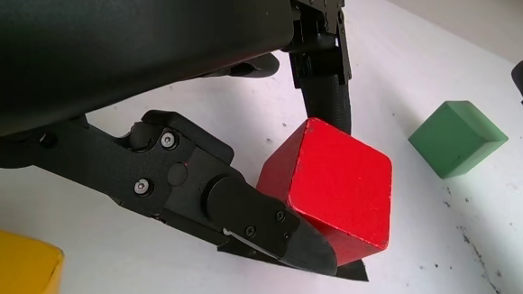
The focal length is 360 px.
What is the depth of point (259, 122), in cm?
22.4
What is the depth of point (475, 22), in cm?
63.6
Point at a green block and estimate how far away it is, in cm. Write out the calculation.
Location: (454, 139)
Edges: (430, 166), (483, 113)
Size in pixels = √((483 − 430)² + (166 − 113)²) = 75 px
Actual size ≈ 6.2 cm
Depth = focal length × actual size / size in pixels = 360 × 6.2 / 75 = 29.8 cm
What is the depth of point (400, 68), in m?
0.429
